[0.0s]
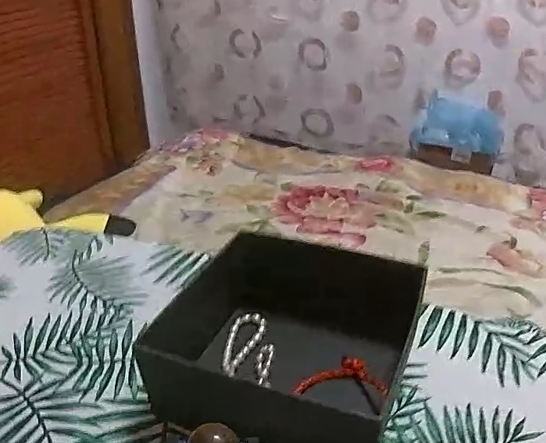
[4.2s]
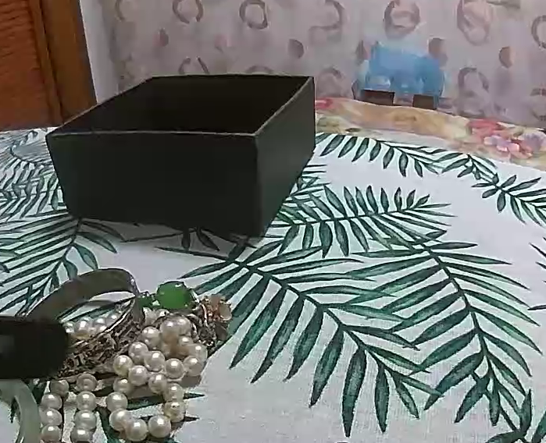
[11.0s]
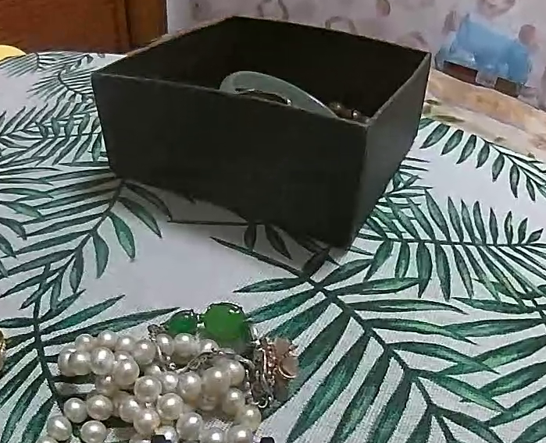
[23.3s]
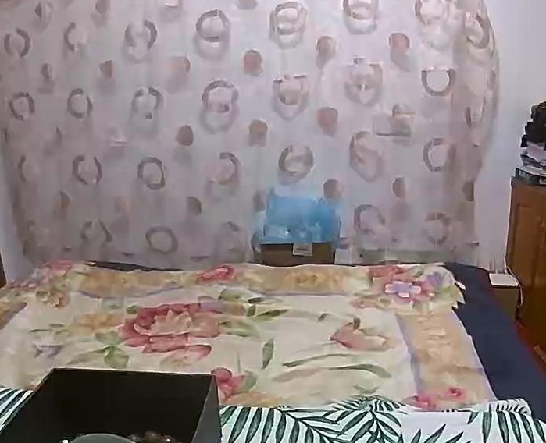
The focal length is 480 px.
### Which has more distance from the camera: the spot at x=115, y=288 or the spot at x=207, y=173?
spot at x=207, y=173

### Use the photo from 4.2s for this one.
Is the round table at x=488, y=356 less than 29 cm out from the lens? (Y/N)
Y

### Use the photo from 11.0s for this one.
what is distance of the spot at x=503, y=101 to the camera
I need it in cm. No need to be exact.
122

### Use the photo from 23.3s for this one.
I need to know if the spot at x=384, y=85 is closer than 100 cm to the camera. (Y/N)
N

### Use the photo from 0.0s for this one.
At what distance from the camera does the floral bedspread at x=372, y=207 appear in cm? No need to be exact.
118

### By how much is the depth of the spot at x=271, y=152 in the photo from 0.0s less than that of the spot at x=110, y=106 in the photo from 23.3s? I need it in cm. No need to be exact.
58

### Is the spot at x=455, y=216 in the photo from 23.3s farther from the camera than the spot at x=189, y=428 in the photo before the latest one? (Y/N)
Y

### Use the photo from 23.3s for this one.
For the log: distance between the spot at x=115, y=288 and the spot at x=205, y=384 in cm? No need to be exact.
117

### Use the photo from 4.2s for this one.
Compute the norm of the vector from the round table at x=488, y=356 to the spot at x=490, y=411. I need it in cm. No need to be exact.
3

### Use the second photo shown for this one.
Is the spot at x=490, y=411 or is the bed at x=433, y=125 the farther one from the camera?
bed at x=433, y=125

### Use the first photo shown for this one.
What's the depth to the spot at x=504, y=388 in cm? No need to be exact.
27

